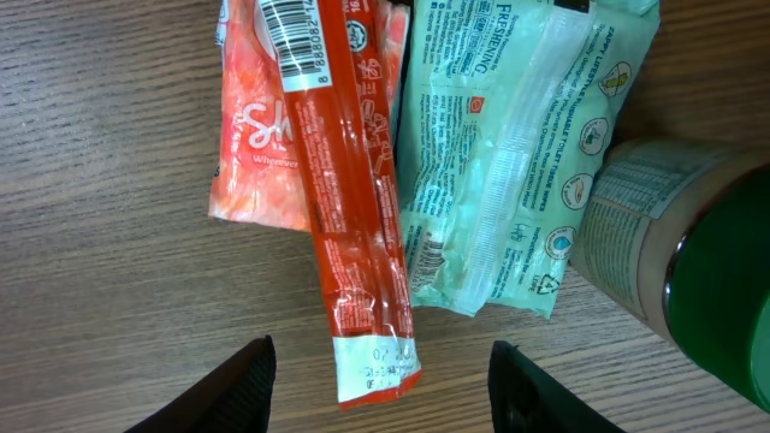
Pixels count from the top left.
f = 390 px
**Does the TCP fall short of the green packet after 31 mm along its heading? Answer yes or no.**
yes

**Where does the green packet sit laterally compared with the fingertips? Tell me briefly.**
Around 44 mm to the right.

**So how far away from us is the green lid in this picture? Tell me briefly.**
Somewhere near 90 mm.

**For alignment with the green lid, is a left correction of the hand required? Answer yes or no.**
no

